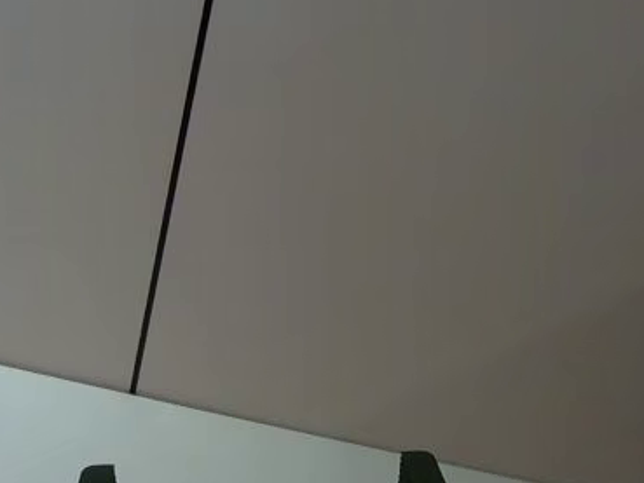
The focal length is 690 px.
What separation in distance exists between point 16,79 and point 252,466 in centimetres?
28.0

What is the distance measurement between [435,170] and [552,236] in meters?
0.08

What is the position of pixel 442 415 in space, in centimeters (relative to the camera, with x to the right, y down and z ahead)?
(8.1, 11.8, 47.1)

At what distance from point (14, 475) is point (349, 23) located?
12.26 inches

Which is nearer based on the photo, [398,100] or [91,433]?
[398,100]

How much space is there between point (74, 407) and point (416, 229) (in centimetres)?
24.5

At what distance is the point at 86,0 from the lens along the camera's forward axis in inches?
13.83

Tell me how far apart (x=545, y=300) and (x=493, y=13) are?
6.82 inches

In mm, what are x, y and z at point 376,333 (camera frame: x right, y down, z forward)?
(34, 59, 443)

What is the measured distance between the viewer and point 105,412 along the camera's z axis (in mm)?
435

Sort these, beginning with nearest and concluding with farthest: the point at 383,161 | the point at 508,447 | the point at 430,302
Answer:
1. the point at 383,161
2. the point at 430,302
3. the point at 508,447

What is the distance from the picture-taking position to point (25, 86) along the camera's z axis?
36.8 centimetres

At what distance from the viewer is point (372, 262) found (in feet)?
1.38

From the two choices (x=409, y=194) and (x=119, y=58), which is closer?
(x=119, y=58)

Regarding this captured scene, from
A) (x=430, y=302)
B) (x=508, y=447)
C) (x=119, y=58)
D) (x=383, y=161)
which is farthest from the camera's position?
(x=508, y=447)

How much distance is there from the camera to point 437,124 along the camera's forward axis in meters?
0.38

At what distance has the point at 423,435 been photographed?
1.573 ft

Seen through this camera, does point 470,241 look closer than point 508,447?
Yes

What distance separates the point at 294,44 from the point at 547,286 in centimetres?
20.7

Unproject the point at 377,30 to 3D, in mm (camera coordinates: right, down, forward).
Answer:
(28, -108, 363)

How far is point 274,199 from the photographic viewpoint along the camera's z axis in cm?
40.2

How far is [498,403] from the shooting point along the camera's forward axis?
467 millimetres

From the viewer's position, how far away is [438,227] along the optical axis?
16.16 inches
